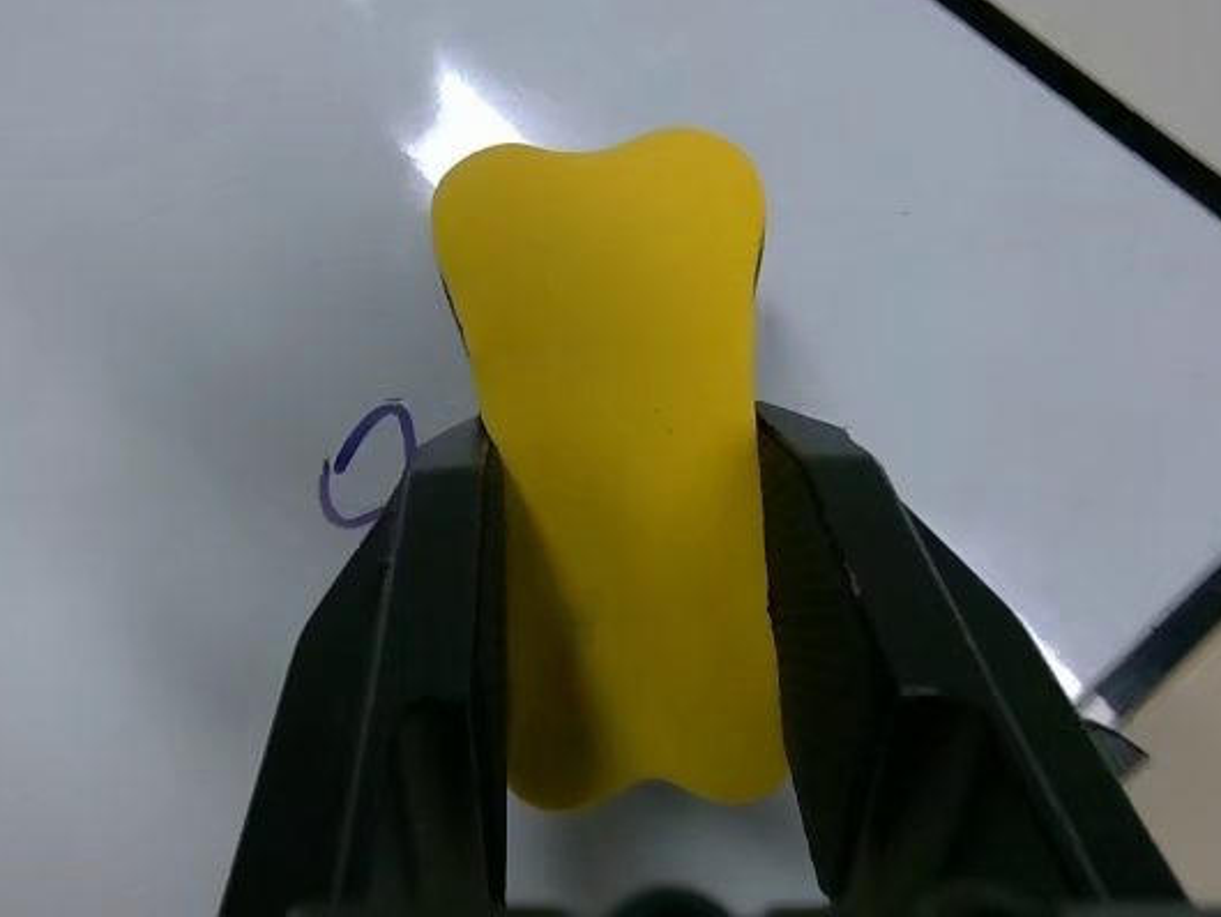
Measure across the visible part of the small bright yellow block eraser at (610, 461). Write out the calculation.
Physical span ≈ 6.5 cm
Endpoints: (595, 152), (627, 787)
Span in the image = sqrt((627 - 595)^2 + (787 - 152)^2) = 636 px
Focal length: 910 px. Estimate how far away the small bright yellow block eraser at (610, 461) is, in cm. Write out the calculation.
Distance from the camera = focal length * physical span / span in the image = 910 * 6.5 / 636 = 9.3 cm
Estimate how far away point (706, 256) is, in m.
0.094
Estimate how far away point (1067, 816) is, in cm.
5.6
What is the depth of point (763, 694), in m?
0.088
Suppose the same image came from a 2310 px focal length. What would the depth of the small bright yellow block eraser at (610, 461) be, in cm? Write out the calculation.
Distance from the camera = focal length * physical span / span in the image = 2310 * 6.5 / 636 = 23.6 cm
